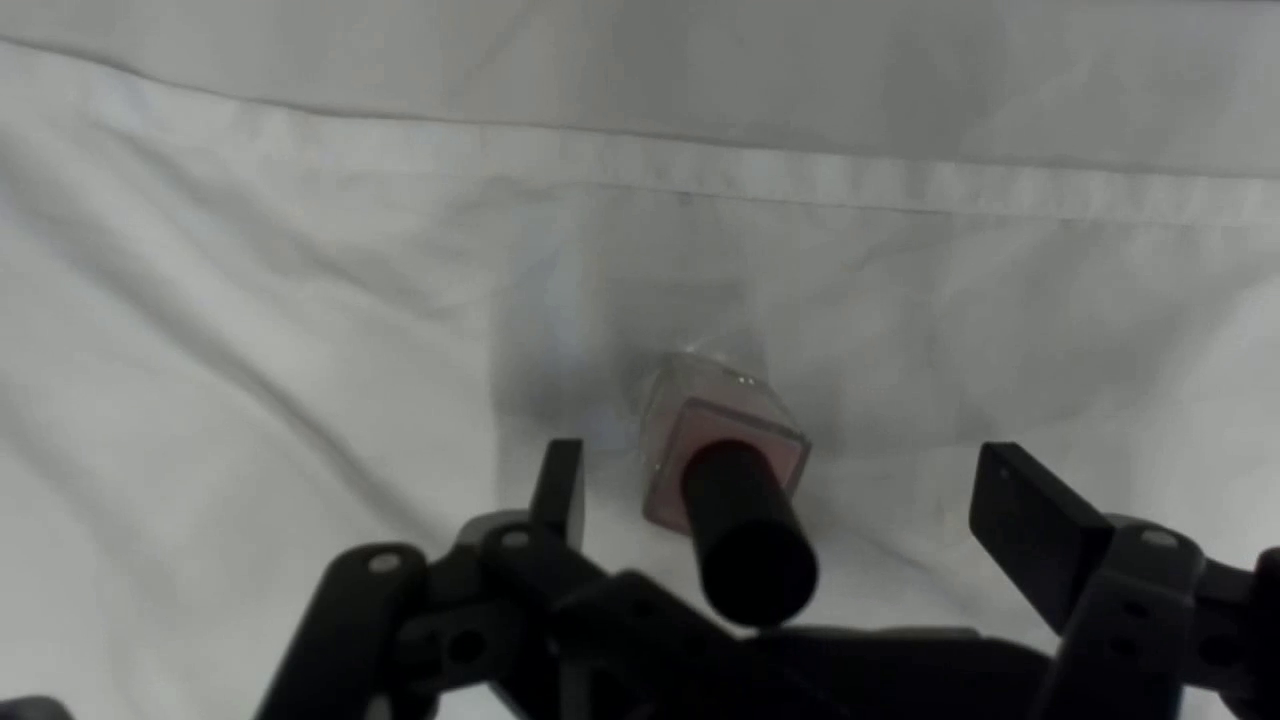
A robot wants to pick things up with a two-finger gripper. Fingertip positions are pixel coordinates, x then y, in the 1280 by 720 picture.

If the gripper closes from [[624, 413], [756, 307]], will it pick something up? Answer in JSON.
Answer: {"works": false, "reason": "misses"}

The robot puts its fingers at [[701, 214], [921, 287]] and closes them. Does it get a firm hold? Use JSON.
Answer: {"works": false, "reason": "misses"}

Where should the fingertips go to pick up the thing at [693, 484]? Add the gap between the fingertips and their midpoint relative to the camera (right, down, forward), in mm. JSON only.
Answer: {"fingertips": [[631, 521], [832, 452]], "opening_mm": 39, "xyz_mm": [16, 23, 136]}

